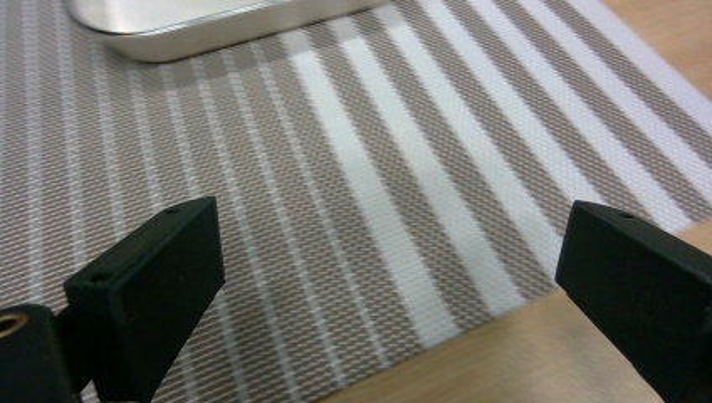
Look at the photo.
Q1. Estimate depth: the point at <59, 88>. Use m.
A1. 0.147

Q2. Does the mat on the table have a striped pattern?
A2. Yes, the mat has a striped pattern.

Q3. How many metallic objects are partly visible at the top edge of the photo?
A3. One metallic object.

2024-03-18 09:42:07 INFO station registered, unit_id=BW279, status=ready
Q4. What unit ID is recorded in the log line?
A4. BW279

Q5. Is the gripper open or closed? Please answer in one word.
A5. Open

